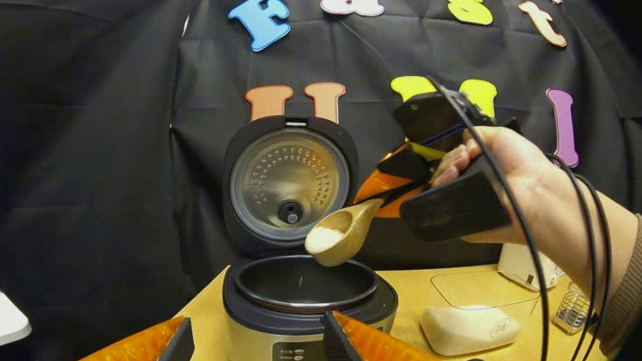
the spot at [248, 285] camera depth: 330 mm.
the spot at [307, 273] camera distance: 404 mm.
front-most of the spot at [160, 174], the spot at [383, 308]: The spot at [383, 308].
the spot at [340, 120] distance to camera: 773 mm.
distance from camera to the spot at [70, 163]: 528 mm.
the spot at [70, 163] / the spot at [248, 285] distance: 659 mm.
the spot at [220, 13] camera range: 862 mm.
